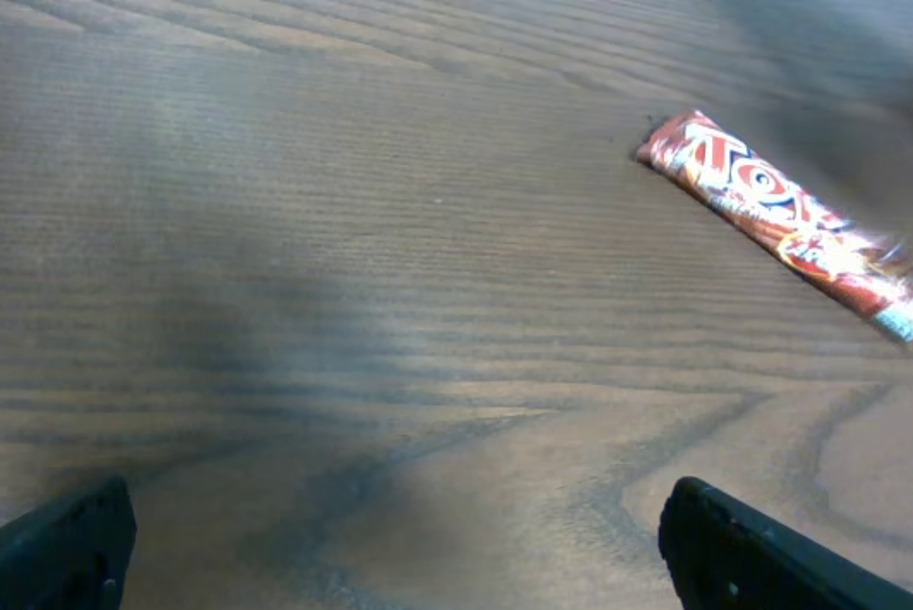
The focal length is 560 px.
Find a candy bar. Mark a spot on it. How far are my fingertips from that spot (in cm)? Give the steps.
Where the fingertips would meet: at (387, 508), depth: about 9.5 cm
Candy bar: at (853, 263), depth: about 27.8 cm
Forward = object depth - fingertip depth = 27.8 - 9.5 = 18.3 cm
Right of the fingertips: about 23.4 cm
Down from the fingertips: about -5.7 cm
Distance = sqrt(forward^2 + right^2 + down^2) = sqrt(18.3^2 + 23.4^2 + (-5.7)^2) = 30.2 cm
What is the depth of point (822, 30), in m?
0.423
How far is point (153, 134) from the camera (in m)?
0.224
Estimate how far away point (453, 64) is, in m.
0.292
